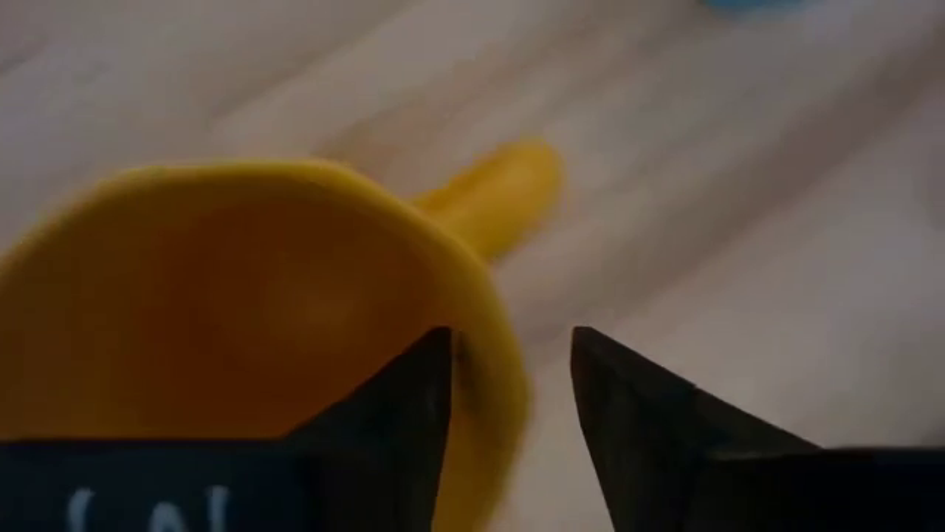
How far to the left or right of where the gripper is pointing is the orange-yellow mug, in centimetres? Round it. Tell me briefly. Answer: I'd say 9 cm left.
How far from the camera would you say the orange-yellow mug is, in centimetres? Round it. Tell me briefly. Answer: 15 cm from the camera.
